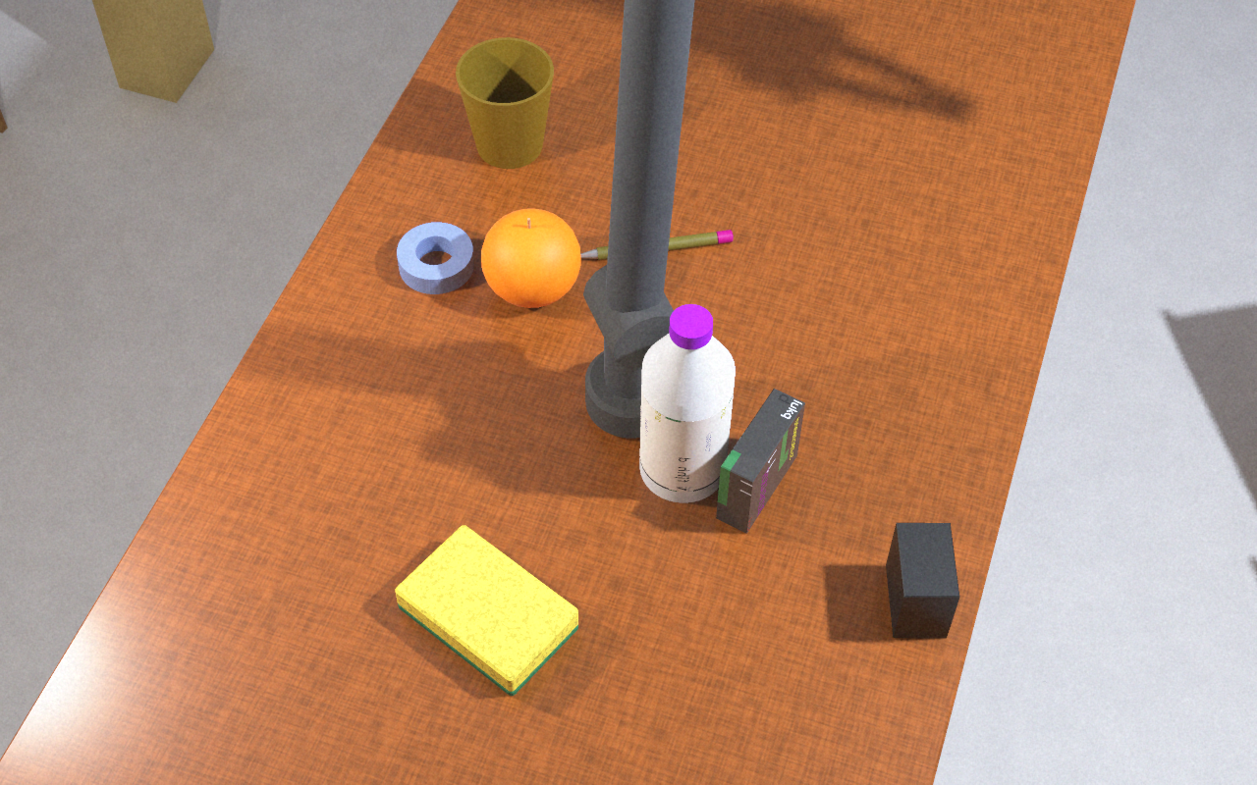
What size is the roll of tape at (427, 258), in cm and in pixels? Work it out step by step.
Actual size ≈ 6.2 cm
Edges: (397, 262), (472, 254)
Size in pixels = √((472 - 397)² + (262 - 254)²) = 75 px
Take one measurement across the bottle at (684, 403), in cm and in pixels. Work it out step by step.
Actual size ≈ 6.5 cm
Edges: (641, 401), (731, 406)
Size in pixels = √((731 - 641)² + (406 - 401)²) = 90 px
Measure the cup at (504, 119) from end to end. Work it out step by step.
Actual size ≈ 11.2 cm
Edges: (504, 37), (504, 168)
Size in pixels = 168 - 37 = 131 px
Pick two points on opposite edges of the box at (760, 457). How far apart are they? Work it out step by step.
Actual size ≈ 10.8 cm
Edges: (720, 520), (798, 400)
Size in pixels = √((798 - 720)² + (520 - 400)²) = 143 px
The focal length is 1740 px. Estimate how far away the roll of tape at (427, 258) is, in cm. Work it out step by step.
Depth = focal length · actual size / size in pixels = 1740 · 6.2 / 75 = 143.8 cm
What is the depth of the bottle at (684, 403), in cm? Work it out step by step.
Depth = focal length · actual size / size in pixels = 1740 · 6.5 / 90 = 125.7 cm
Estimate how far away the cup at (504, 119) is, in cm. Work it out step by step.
Depth = focal length · actual size / size in pixels = 1740 · 11.2 / 131 = 148.8 cm
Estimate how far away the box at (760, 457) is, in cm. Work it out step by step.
Depth = focal length · actual size / size in pixels = 1740 · 10.8 / 143 = 131.4 cm
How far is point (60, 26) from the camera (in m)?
2.976
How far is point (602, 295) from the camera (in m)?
1.275
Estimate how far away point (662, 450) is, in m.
1.280
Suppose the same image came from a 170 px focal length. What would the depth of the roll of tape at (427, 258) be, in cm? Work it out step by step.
Depth = focal length · actual size / size in pixels = 170 · 6.2 / 75 = 14.1 cm
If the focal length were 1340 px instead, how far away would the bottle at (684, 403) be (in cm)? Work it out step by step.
Depth = focal length · actual size / size in pixels = 1340 · 6.5 / 90 = 96.8 cm
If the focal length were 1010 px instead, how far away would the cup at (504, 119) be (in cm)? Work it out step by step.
Depth = focal length · actual size / size in pixels = 1010 · 11.2 / 131 = 86.4 cm
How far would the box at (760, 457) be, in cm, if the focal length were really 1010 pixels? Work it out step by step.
Depth = focal length · actual size / size in pixels = 1010 · 10.8 / 143 = 76.3 cm
